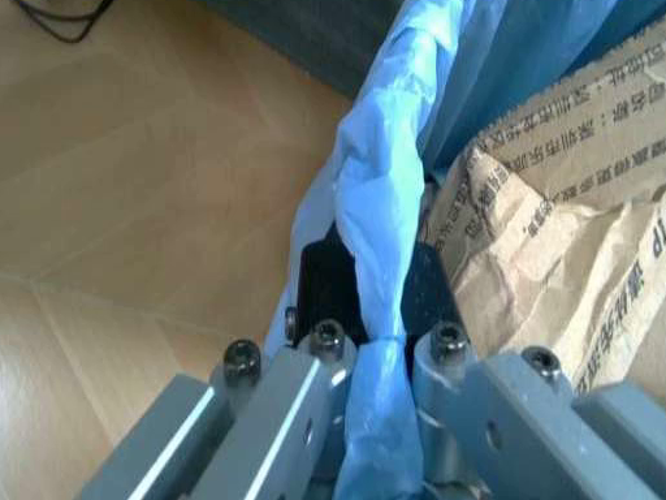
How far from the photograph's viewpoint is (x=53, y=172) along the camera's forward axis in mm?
760

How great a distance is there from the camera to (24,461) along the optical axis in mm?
647

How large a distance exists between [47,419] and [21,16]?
22.67 inches

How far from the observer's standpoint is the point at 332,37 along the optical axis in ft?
3.507

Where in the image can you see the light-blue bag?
(377, 216)

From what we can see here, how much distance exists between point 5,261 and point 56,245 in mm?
75

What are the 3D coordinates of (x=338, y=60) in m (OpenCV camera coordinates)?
(0.016, -0.379, 1.109)

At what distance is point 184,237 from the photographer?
85.3 centimetres

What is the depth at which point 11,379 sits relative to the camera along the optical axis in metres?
0.662

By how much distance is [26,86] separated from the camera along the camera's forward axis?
2.522ft

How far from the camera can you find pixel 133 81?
87.8 centimetres

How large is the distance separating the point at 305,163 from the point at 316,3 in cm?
31.7

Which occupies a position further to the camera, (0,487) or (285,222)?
(285,222)

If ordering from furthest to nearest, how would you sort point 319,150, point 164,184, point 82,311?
point 319,150 → point 164,184 → point 82,311

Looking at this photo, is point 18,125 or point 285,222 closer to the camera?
point 18,125

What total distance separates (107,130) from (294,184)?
1.348 feet

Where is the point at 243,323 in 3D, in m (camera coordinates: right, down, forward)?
(-0.184, 0.113, 0.869)

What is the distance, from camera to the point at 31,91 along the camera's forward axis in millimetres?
770
